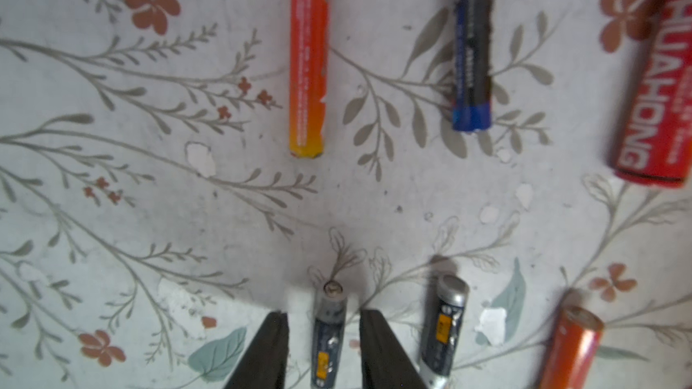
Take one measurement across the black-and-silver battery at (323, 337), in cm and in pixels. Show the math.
Actual size ~ 1.1 cm
Edge pixels: (312, 337), (342, 339)
Apparent size = sqrt((342 - 312)**2 + (339 - 337)**2) = 30 px
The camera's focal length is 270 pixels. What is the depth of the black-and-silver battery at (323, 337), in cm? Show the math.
Distance from the camera = focal length * actual size / apparent size = 270 * 1.1 / 30 = 9.9 cm
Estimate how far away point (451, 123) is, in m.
0.08
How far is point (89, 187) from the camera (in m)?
0.09
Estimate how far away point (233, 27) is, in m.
0.08
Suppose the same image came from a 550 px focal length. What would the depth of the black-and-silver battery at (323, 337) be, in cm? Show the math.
Distance from the camera = focal length * actual size / apparent size = 550 * 1.1 / 30 = 20.2 cm
